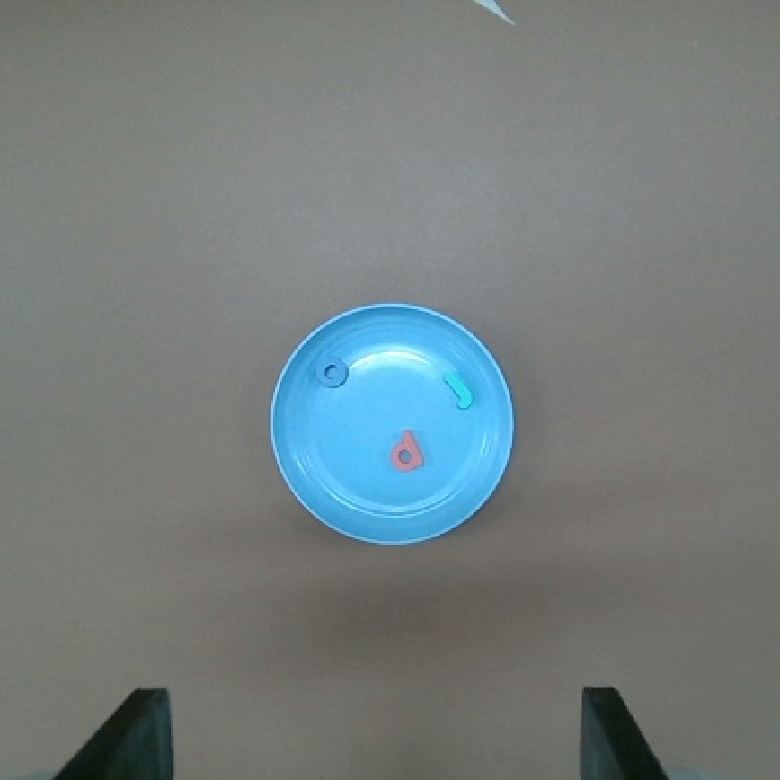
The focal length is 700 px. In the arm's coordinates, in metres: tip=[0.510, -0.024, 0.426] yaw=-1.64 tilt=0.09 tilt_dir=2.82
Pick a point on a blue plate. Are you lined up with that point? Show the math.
Blue plate: pixel (390, 417)
Spot straight below the gripper: (421, 423)
Error right in the picture: about -0.025 m
Error up in the picture: about 0.005 m
Picture right, in the arm's axes = (cos(yaw), sin(yaw)) = (cos(-1.64), sin(-1.64)) = (-0.069, -0.998)
Picture up, in the arm's axes = (-sin(yaw), cos(yaw)) = (0.998, -0.069)
Move = error right * picture right + error up * picture up = -0.025 * (-0.069, -0.998) + 0.005 * (0.998, -0.069) = (0.007, 0.025) m
Goal = tip + move = (0.510, -0.024) + (0.007, 0.025) = (0.517, 0.001) m
Distance to move = sqrt(0.007^2 + 0.025^2) = 0.026 m
Lined up (within 0.02 m)? 0.026 >= 0.02, so no
